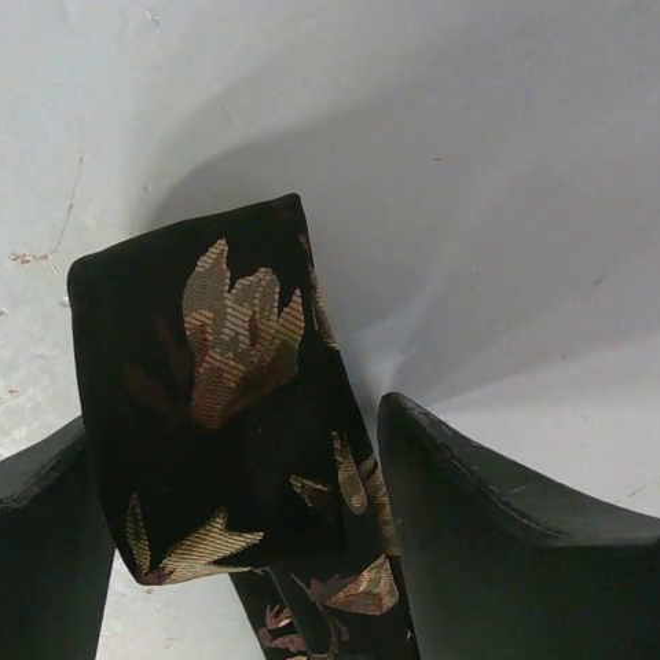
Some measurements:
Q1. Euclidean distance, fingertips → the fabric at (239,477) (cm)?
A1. ~5.6cm

